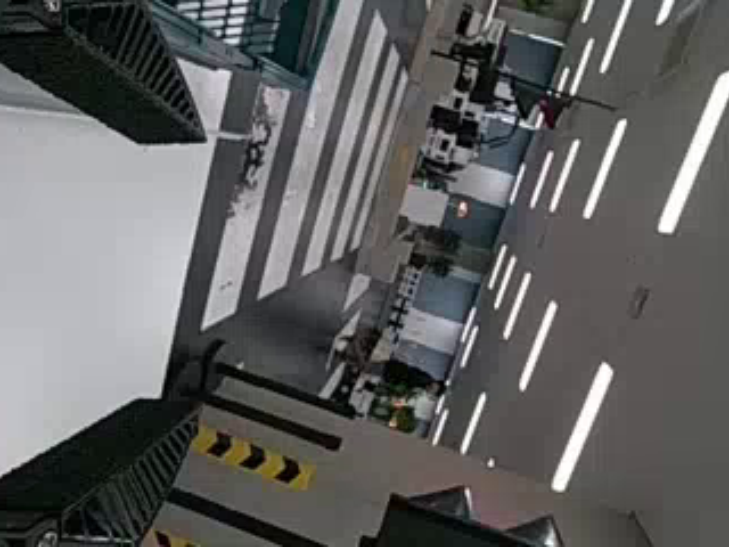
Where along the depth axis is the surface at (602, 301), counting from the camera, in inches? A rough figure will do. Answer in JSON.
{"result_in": 184}
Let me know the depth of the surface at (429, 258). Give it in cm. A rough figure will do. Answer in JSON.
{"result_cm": 1500}
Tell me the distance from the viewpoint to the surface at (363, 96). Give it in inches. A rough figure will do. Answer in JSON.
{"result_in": 170}
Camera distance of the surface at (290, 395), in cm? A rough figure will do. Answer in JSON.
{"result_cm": 287}
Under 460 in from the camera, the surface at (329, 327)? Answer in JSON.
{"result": true}
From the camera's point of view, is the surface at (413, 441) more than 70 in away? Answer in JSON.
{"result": true}
